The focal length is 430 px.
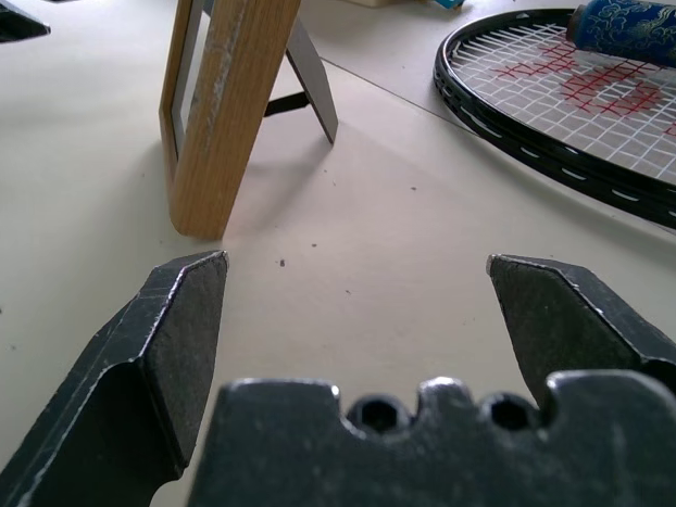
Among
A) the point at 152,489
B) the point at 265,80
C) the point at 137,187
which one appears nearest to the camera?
the point at 152,489

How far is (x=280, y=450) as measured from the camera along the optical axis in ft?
0.154

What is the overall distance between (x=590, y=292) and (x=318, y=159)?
0.624 feet

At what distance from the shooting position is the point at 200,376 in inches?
3.07

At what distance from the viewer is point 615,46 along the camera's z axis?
1.018 ft

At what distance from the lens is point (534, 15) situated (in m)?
0.374

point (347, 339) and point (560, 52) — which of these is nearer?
point (347, 339)

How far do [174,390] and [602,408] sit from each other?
0.192ft

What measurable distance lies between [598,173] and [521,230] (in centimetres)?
4.9

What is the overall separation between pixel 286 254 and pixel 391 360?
0.069m

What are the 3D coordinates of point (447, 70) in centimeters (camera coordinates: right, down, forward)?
(7.2, -12.2, 28.5)

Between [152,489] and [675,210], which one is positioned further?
[675,210]

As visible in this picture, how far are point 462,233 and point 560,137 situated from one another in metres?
0.111

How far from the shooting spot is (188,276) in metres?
0.077

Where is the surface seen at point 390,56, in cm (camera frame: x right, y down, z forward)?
(4.3, -15.9, 34.7)

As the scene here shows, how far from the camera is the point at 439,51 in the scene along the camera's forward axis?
30.6 cm

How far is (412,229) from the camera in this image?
207mm

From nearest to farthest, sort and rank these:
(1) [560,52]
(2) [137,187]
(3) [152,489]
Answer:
(3) [152,489], (2) [137,187], (1) [560,52]

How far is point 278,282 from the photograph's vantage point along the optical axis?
0.591 ft

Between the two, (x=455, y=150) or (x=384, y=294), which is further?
(x=455, y=150)

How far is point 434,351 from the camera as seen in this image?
15.5 centimetres

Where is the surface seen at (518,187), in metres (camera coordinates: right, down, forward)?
(0.097, -0.035, 0.230)

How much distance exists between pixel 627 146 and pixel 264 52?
22.1 cm
